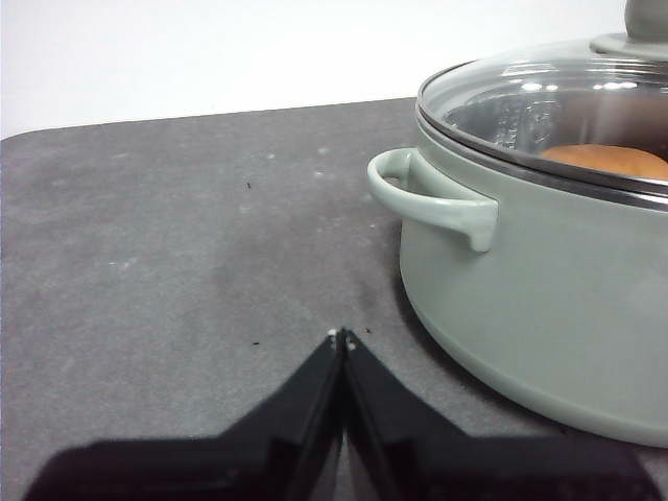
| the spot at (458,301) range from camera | 23 cm |
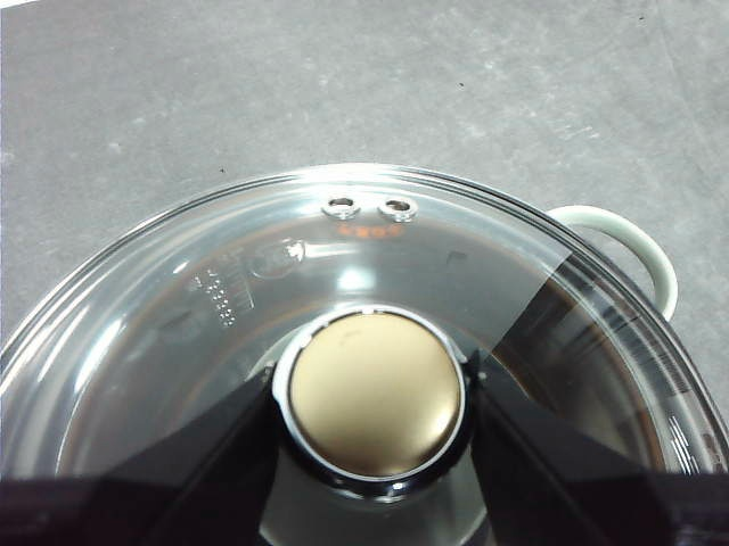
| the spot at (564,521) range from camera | 7 cm |
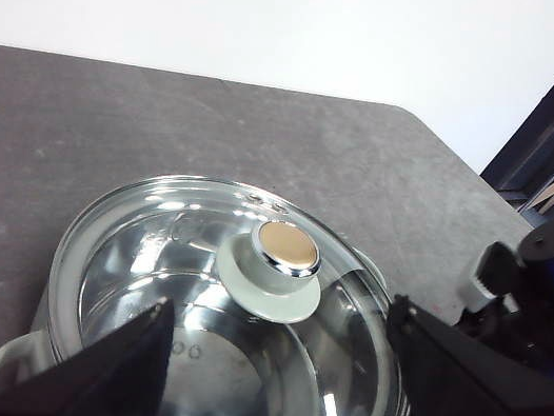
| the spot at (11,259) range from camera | 42 cm |
